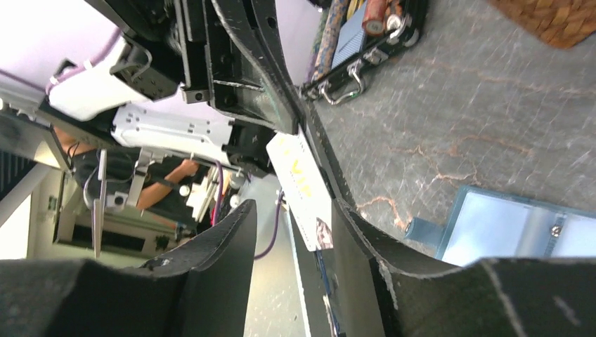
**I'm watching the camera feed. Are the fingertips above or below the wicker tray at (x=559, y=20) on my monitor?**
Below

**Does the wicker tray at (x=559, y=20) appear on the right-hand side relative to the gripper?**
Yes

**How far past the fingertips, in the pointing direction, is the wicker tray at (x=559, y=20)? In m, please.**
0.127m

